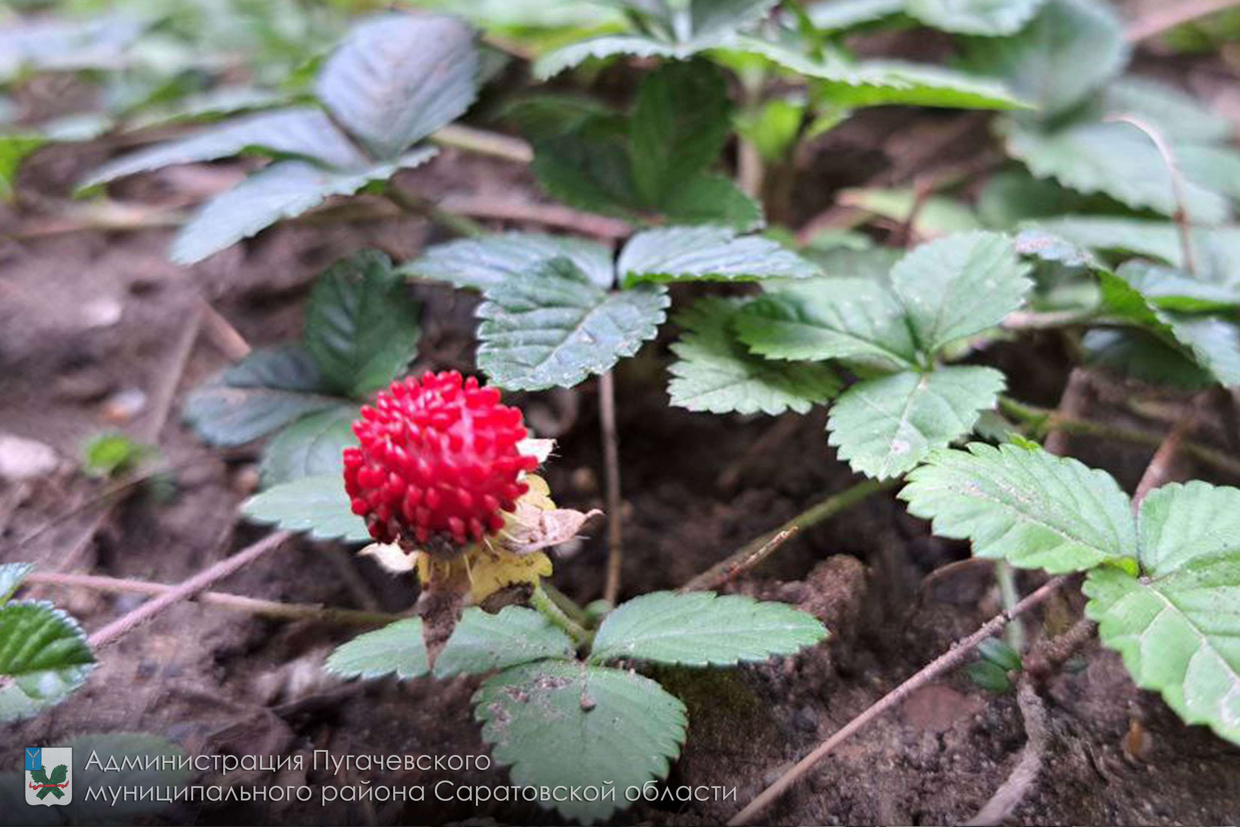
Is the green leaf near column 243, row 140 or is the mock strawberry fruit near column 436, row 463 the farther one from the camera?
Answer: the green leaf
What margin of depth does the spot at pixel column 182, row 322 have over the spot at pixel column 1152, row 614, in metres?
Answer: about 0.057 meters
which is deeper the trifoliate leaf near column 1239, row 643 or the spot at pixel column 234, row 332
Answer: the spot at pixel column 234, row 332
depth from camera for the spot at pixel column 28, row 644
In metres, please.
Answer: about 0.108 meters
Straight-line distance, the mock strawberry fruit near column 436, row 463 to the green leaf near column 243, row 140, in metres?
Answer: about 0.047 meters
